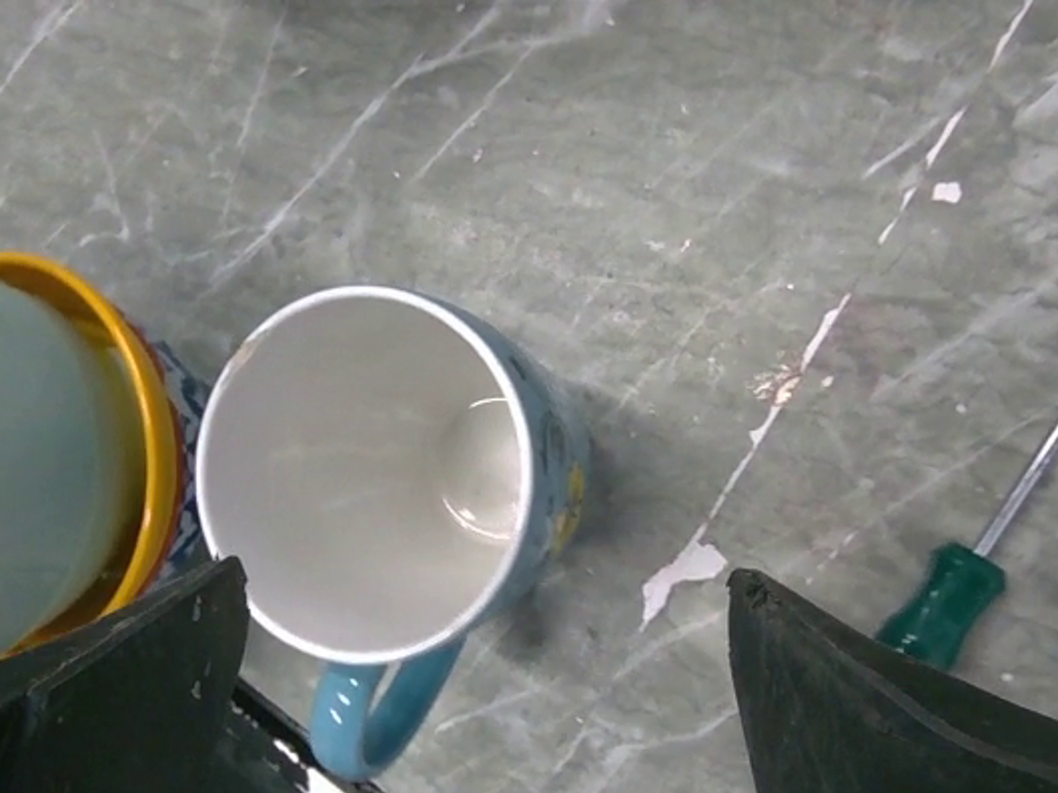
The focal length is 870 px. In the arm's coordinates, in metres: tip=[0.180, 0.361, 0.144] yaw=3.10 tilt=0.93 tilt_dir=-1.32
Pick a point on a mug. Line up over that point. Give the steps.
Mug: pixel (381, 471)
Going straight down, the gripper lands at: (648, 538)
Gap right in the picture ≈ -0.071 m
Gap up in the picture ≈ 0.021 m
Picture right, in the arm's axes = (cos(yaw), sin(yaw)) = (cos(3.10), sin(3.10)) = (-0.999, 0.042)
Picture up, in the arm's axes = (-sin(yaw), cos(yaw)) = (-0.042, -0.999)
Move = gap right · picture right + gap up · picture up = -0.071 · (-0.999, 0.042) + 0.021 · (-0.042, -0.999) = (0.070, -0.024) m
Target = tip + move = (0.180, 0.361) + (0.070, -0.024) = (0.250, 0.337) m
Distance to move = √(0.070² + (-0.024)²) = 0.074 m
Lined up before moving (within 0.02 m)? 0.074 ≥ 0.02, so no
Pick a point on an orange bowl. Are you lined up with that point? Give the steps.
Orange bowl: pixel (155, 441)
Going straight down, the gripper lands at: (648, 538)
Gap right in the picture ≈ -0.120 m
Gap up in the picture ≈ 0.029 m
Picture right, in the arm's axes = (cos(yaw), sin(yaw)) = (cos(3.10), sin(3.10)) = (-0.999, 0.042)
Picture up, in the arm's axes = (-sin(yaw), cos(yaw)) = (-0.042, -0.999)
Move = gap right · picture right + gap up · picture up = -0.120 · (-0.999, 0.042) + 0.029 · (-0.042, -0.999) = (0.119, -0.034) m
Target = tip + move = (0.180, 0.361) + (0.119, -0.034) = (0.299, 0.327) m
Distance to move = √(0.119² + (-0.034)²) = 0.124 m
Lined up (within 0.02 m)? 0.124 ≥ 0.02, so no
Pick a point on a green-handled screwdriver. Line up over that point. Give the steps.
Green-handled screwdriver: pixel (948, 599)
Going straight down, the gripper lands at: (648, 538)
Gap right in the picture ≈ 0.084 m
Gap up in the picture ≈ -0.013 m
Picture right, in the arm's axes = (cos(yaw), sin(yaw)) = (cos(3.10), sin(3.10)) = (-0.999, 0.042)
Picture up, in the arm's axes = (-sin(yaw), cos(yaw)) = (-0.042, -0.999)
Move = gap right · picture right + gap up · picture up = 0.084 · (-0.999, 0.042) + (-0.013) · (-0.042, -0.999) = (-0.083, 0.017) m
Target = tip + move = (0.180, 0.361) + (-0.083, 0.017) = (0.097, 0.378) m
Distance to move = √((-0.083)² + 0.017²) = 0.085 m
Lined up before moving (within 0.02 m)? 0.085 ≥ 0.02, so no
